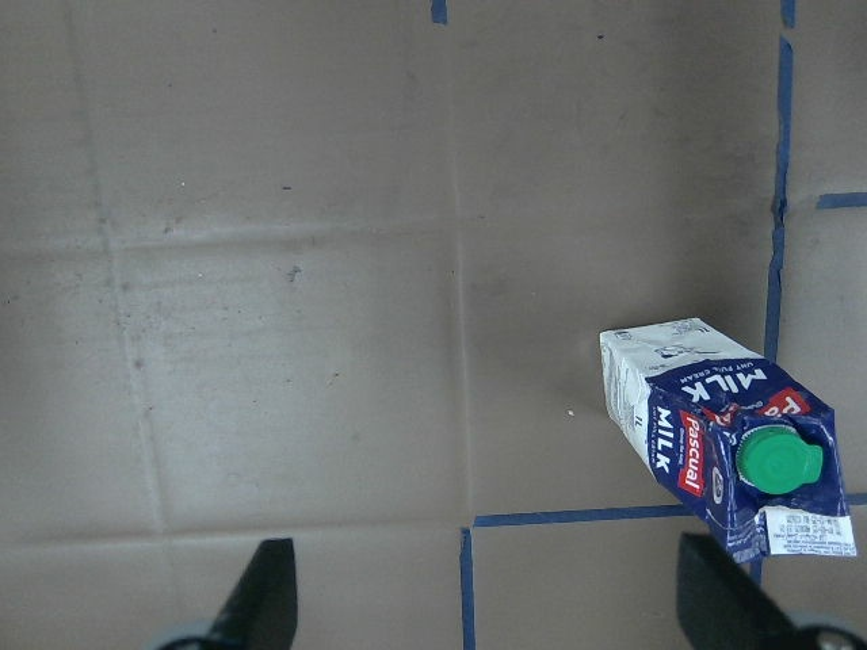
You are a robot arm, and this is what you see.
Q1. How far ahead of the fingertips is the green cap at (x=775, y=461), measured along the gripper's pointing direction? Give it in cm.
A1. ~12.9 cm.

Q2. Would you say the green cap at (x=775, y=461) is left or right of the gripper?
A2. Right.

